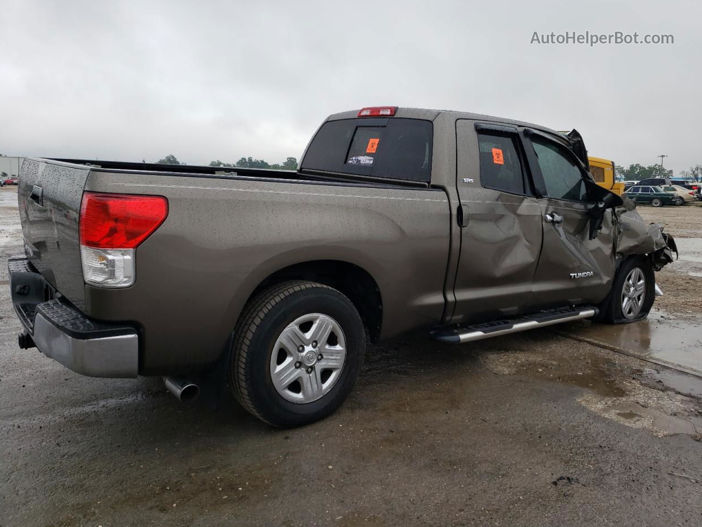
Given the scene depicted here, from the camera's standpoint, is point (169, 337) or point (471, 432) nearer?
point (169, 337)

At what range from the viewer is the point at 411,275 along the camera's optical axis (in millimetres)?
3751

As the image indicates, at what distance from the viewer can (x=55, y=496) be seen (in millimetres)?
2697

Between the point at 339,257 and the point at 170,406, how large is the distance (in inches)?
56.8

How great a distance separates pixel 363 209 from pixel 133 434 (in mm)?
1816

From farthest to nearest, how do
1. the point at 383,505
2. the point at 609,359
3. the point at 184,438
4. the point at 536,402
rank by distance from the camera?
the point at 609,359
the point at 536,402
the point at 184,438
the point at 383,505

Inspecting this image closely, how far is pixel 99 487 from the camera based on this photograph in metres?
2.78

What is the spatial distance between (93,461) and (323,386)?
1.26 meters

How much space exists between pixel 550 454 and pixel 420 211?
5.19 ft

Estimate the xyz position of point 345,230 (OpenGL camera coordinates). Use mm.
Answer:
(-30, 188, -3381)

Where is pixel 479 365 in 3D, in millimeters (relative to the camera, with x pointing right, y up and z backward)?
(1003, -790, -4639)

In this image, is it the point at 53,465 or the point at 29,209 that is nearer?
the point at 53,465

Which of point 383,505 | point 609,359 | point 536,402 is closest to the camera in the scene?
point 383,505

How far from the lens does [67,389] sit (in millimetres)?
3951

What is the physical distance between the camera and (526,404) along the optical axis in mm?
3861

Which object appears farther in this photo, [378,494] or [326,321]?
[326,321]

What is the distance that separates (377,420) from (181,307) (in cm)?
140

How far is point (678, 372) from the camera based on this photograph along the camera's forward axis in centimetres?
460

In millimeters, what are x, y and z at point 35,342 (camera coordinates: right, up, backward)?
(-1616, -402, -3060)

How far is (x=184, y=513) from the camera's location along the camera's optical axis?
8.49 feet

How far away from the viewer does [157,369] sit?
294cm

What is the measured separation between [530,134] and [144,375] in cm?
333

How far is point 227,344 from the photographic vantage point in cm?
310
